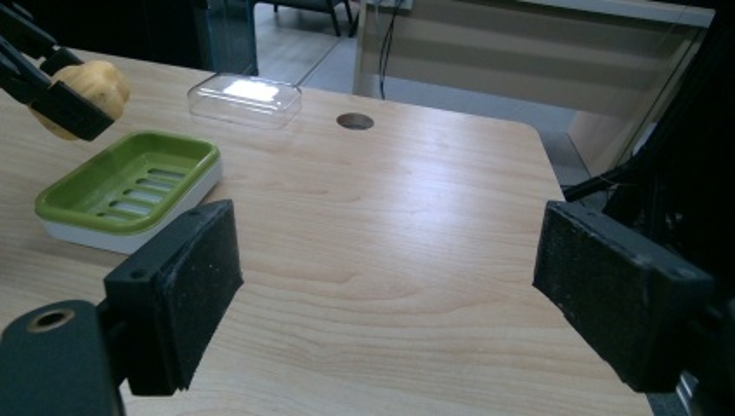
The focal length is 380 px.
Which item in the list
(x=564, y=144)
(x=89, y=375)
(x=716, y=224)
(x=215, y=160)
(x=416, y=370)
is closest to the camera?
(x=89, y=375)

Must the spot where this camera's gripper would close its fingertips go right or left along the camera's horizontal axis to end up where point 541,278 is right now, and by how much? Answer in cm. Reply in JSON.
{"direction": "right", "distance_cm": 3.7}

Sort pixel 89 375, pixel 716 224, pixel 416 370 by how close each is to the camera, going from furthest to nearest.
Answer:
pixel 716 224, pixel 416 370, pixel 89 375

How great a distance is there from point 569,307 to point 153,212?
0.898 feet

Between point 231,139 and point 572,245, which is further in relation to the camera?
point 231,139

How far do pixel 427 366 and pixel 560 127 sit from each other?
2080 mm

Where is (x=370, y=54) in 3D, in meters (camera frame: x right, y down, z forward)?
(0.012, -0.554, 1.361)

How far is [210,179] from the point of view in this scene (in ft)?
1.104

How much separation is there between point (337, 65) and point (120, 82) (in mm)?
2280

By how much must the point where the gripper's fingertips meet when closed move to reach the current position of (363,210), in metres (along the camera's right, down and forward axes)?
(-0.012, -0.004, 0.238)

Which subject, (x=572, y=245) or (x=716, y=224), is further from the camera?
(x=716, y=224)

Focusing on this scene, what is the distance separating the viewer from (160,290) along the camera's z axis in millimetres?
64

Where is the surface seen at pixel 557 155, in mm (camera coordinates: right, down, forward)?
(885, -244, 1744)

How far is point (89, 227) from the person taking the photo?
263 mm

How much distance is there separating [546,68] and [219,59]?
131.9 cm

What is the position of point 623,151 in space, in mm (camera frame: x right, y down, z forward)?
(999, -218, 1458)

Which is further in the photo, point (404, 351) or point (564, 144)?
point (564, 144)

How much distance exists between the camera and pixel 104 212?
30.2 cm

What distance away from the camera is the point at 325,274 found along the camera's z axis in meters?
0.287

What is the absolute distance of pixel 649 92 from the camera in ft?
4.372

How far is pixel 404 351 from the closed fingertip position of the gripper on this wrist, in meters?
0.156

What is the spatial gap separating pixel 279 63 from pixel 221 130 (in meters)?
2.102

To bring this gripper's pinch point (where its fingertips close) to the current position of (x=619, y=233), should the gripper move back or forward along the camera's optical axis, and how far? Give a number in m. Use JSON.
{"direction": "back", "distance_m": 0.033}

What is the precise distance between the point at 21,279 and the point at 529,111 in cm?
223.7

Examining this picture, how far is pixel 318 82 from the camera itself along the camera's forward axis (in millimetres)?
2151

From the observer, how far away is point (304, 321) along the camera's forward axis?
0.253 metres

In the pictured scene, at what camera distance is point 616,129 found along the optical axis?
152.0 centimetres
